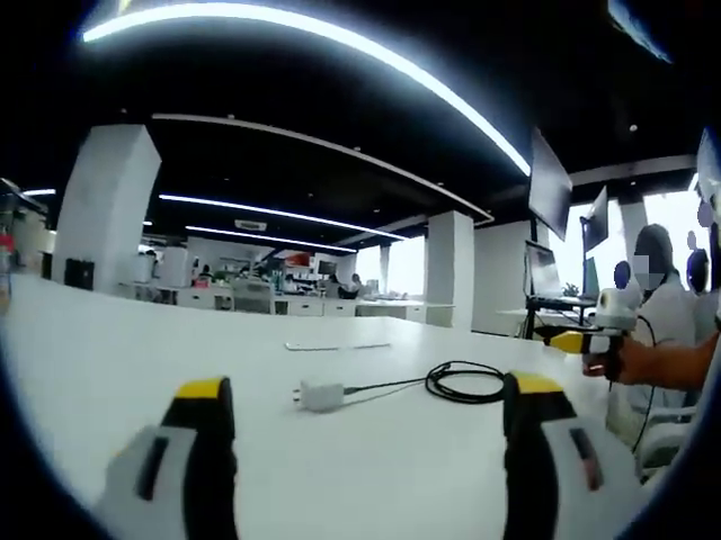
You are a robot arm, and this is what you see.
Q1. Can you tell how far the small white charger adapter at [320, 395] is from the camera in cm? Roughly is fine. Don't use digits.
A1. twenty-six centimetres

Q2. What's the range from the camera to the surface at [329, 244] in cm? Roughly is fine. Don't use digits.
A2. six hundred seventy-three centimetres

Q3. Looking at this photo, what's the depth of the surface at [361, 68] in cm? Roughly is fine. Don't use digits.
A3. one hundred sixty-one centimetres

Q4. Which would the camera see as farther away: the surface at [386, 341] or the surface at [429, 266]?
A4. the surface at [429, 266]

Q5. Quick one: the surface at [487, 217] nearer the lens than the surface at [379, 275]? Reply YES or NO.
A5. YES

